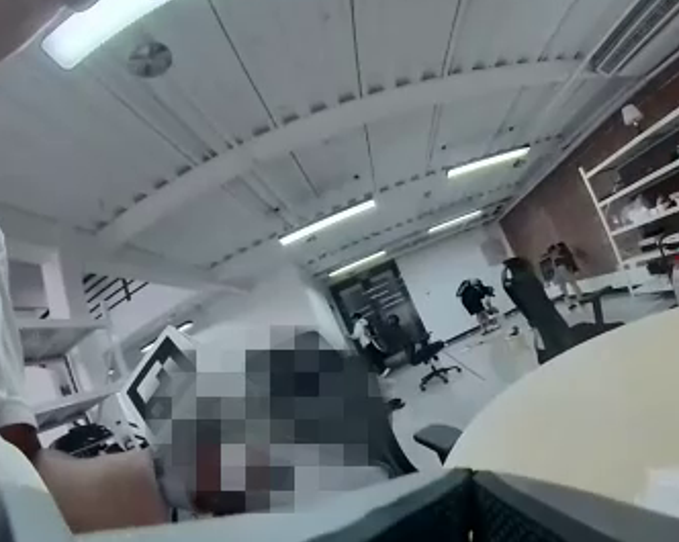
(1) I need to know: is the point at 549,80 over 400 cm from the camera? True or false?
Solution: false
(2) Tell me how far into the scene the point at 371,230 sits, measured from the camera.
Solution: about 183.2 in
